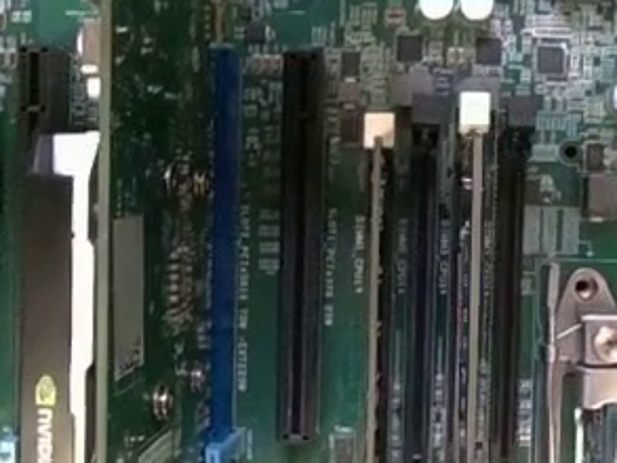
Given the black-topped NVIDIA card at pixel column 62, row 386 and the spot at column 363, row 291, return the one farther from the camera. The spot at column 363, row 291
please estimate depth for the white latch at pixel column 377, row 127 17.6cm
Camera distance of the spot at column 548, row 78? 19.2cm
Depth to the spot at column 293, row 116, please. 19.5cm
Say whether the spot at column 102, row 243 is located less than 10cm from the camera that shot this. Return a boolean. False
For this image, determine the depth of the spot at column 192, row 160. 17.3cm
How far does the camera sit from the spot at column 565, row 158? 19.1cm
